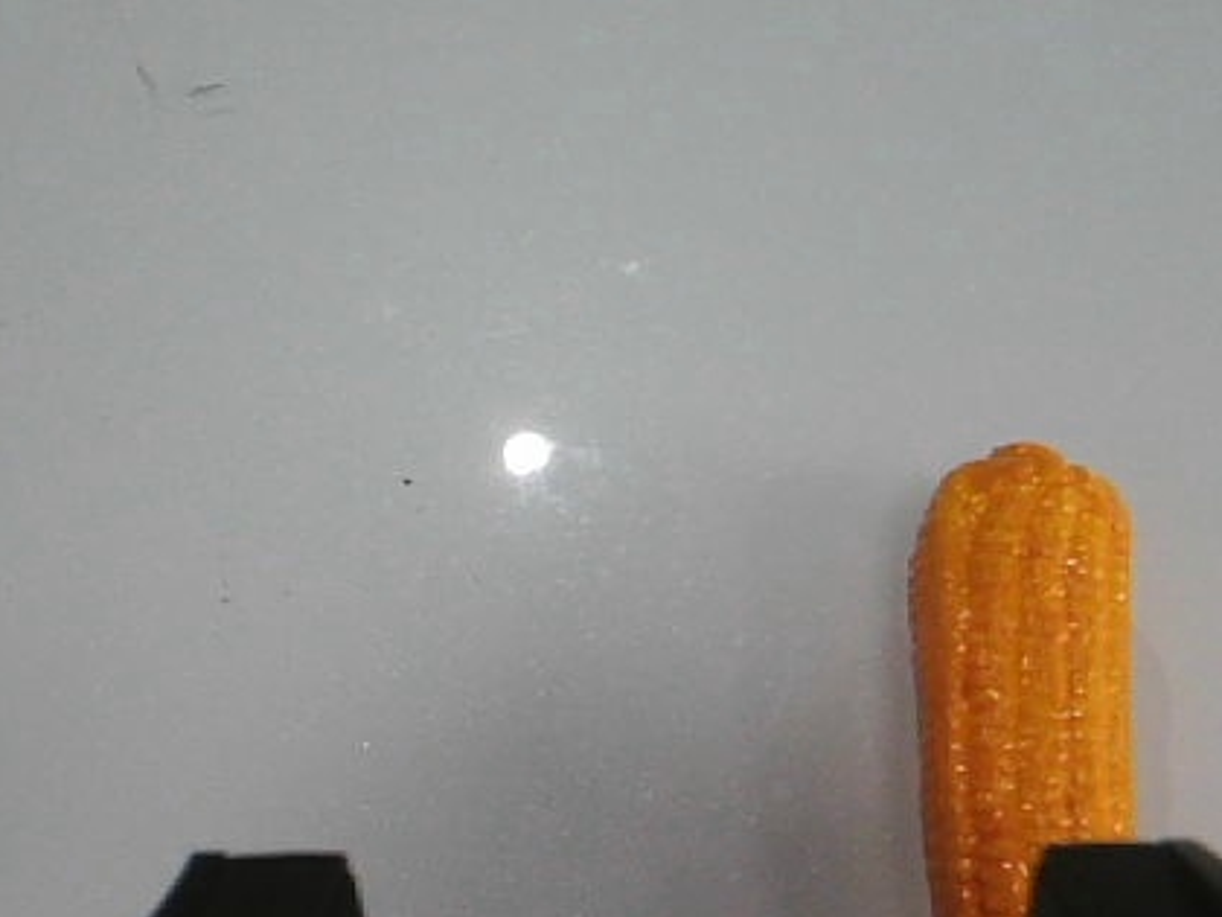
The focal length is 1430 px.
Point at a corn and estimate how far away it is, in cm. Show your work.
Pixel: (1025, 542)
Edge pixels: (924, 783), (1134, 779)
Size in pixels = √((1134 - 924)² + (783 - 779)²) = 210 px
Real size ≈ 4.0 cm
Depth = focal length · real size / size in pixels = 1430 · 4.0 / 210 = 27.2 cm
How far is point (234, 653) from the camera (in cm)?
35.6
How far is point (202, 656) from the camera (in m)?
0.357
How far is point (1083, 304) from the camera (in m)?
0.374
